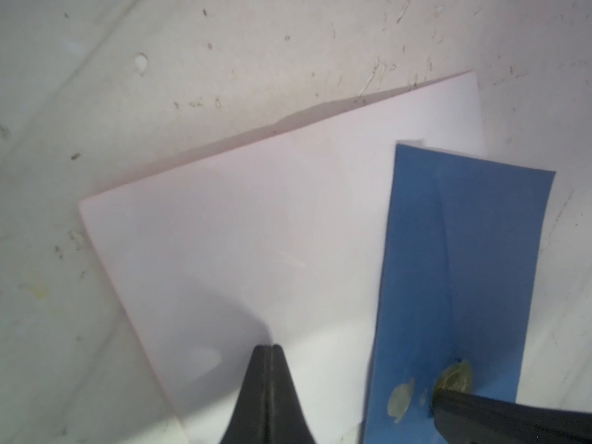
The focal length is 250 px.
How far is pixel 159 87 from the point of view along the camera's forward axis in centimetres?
7.4

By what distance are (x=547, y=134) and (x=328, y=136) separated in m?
0.134

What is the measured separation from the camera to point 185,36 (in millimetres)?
76

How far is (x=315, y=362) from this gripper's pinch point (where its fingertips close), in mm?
22

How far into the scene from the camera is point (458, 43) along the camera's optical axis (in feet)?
0.391

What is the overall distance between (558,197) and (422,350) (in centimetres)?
11.8

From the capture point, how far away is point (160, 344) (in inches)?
3.25

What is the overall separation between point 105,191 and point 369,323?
0.114m

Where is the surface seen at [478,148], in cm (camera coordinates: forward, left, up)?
(13.2, -8.8, 3.4)

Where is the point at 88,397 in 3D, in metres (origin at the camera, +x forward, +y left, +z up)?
(0.077, 0.069, -0.055)

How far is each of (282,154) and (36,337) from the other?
96mm

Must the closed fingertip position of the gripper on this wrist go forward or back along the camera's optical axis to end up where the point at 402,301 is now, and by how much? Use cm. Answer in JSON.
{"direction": "forward", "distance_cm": 2.5}

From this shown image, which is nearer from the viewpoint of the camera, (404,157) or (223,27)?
(223,27)

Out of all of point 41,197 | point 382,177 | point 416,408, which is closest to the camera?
point 41,197

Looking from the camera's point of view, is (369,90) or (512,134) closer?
(369,90)

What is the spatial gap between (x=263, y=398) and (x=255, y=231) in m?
0.048

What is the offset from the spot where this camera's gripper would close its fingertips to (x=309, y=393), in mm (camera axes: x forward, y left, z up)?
(13, -16, -19)

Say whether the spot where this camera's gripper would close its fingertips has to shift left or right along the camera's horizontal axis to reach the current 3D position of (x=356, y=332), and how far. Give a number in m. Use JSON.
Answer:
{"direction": "right", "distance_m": 0.036}

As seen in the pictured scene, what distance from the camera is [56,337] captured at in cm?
7.1

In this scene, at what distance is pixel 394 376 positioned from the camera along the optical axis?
124mm

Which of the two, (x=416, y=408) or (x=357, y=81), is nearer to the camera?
(x=357, y=81)

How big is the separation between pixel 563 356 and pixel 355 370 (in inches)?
6.38

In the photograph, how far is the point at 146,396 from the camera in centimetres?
8.4

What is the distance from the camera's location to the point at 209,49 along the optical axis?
7.9 cm

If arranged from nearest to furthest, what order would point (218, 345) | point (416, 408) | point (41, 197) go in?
point (41, 197) → point (218, 345) → point (416, 408)

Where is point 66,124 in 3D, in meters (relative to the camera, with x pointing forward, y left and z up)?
(0.066, 0.068, 0.027)

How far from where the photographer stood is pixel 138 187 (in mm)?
74
